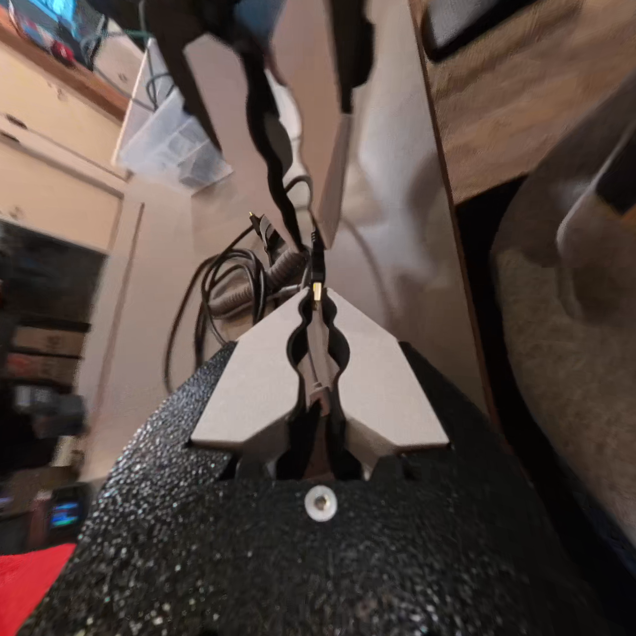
* **nearer to lens (pixel [31, 3] / the grey plug located at [318, 392]):** The grey plug located at [318, 392]
* **measured depth of pixel [440, 227]:** 170 mm
* **est. distance the grey plug located at [318, 392] to pixel [75, 497]:** 437 mm
* **camera-to-pixel [202, 204] distance:** 400 mm
* **nearest pick (pixel [433, 209], pixel [75, 497]):** Pixel [433, 209]
* **depth offset pixel [99, 279] relative to pixel [101, 425]:** 3041 mm
